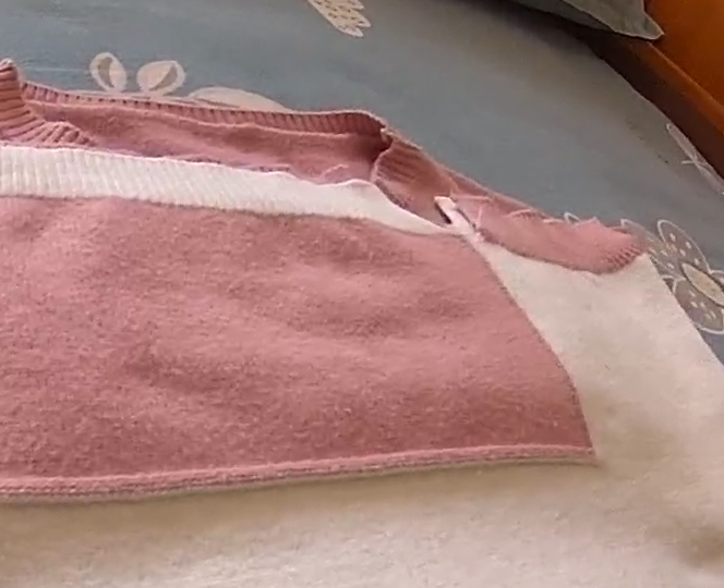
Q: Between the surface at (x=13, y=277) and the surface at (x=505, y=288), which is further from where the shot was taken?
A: surface at (x=505, y=288)
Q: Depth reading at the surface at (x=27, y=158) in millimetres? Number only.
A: 277
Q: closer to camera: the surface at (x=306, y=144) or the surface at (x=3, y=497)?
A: surface at (x=3, y=497)
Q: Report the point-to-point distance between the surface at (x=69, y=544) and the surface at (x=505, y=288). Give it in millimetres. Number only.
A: 226
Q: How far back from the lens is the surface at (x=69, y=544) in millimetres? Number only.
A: 175
